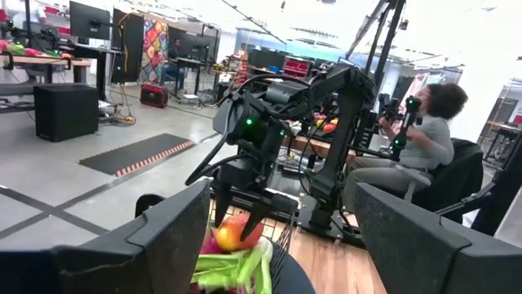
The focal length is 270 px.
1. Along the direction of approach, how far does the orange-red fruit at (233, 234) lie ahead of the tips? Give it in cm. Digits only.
30
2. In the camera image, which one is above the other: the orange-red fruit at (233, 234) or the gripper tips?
the gripper tips
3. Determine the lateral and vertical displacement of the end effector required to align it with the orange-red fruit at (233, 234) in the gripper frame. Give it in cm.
left 6; down 25
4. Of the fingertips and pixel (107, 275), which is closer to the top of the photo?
the fingertips
